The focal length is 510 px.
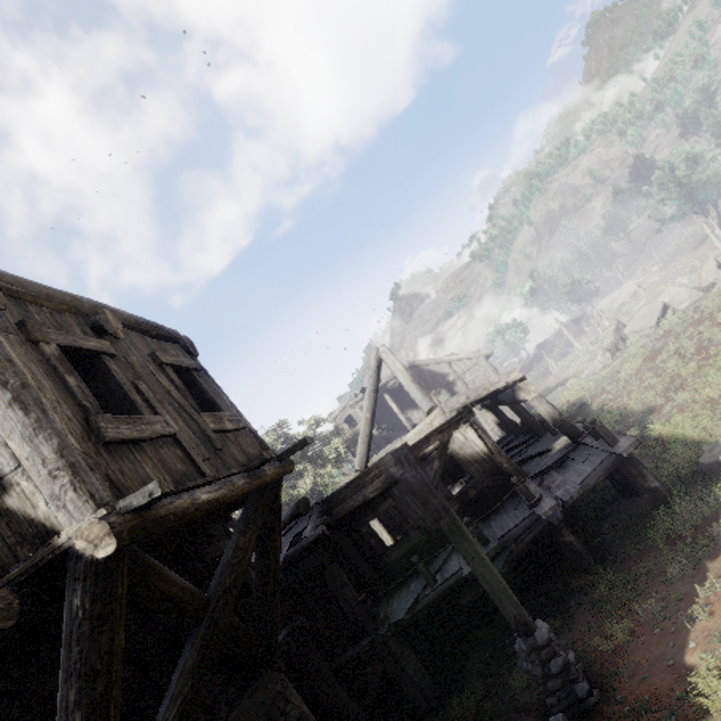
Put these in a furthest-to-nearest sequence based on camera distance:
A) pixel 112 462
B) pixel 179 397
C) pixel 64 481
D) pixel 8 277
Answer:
pixel 179 397 → pixel 8 277 → pixel 112 462 → pixel 64 481

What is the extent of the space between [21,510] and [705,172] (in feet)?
206

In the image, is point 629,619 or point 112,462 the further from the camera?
point 629,619

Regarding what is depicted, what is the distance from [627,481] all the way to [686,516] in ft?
12.1

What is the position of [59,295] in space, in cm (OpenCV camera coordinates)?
(-345, -74, 614)

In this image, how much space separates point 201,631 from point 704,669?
621 cm

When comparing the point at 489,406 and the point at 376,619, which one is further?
the point at 489,406

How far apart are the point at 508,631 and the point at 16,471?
11027 millimetres

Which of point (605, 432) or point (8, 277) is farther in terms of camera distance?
point (605, 432)

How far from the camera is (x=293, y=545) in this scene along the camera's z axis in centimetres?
1281

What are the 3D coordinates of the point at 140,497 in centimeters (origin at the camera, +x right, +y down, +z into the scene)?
(-179, 114, 428)

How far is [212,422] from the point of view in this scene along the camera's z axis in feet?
24.3

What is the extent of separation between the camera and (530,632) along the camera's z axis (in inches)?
304

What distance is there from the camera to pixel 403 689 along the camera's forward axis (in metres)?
11.2

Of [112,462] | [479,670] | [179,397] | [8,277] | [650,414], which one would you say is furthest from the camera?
[650,414]

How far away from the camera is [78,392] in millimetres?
5072

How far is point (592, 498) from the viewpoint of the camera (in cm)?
1521

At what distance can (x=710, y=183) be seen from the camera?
50.1m

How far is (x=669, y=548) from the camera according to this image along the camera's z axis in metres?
9.50

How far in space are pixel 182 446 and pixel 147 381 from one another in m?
1.10

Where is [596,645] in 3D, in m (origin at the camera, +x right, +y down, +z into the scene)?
(4.06, 4.90, 8.35)

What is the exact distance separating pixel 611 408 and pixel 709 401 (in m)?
5.40

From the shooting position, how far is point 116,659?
412cm
